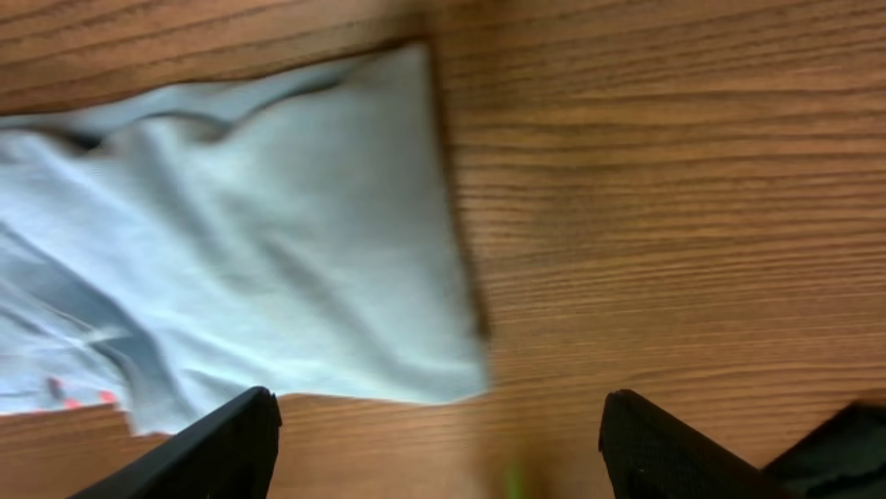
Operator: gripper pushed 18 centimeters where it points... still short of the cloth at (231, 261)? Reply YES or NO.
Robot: NO
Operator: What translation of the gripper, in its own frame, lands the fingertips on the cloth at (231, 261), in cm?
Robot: 10.2 centimeters left, 2.6 centimeters down, 12.4 centimeters forward
